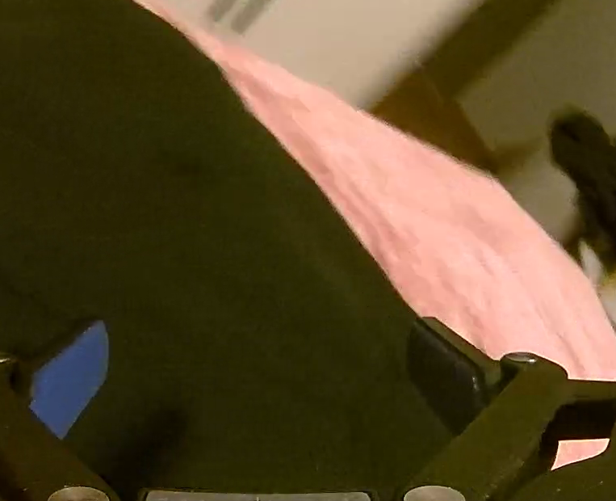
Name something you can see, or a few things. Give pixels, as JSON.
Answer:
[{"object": "black pants", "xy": [109, 181]}]

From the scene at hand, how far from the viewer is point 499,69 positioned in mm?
2509

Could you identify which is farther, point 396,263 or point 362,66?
point 362,66

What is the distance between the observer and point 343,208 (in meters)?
0.425

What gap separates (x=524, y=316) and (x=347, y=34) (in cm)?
98.7

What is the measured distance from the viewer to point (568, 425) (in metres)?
0.090

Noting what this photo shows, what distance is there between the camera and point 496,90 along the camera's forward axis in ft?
8.198

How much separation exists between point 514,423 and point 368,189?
40.2cm

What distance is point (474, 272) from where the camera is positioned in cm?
52.0

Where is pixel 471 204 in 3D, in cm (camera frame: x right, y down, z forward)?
(16.9, -4.4, 60.8)

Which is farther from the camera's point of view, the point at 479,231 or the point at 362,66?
the point at 362,66

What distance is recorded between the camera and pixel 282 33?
4.203ft

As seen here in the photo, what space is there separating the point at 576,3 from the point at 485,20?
0.423 m

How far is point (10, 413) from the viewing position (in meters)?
0.079

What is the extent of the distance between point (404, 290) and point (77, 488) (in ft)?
1.207

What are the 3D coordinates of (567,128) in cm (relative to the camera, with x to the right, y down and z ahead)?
(87.6, -38.5, 187.0)

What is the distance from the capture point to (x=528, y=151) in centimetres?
213.0
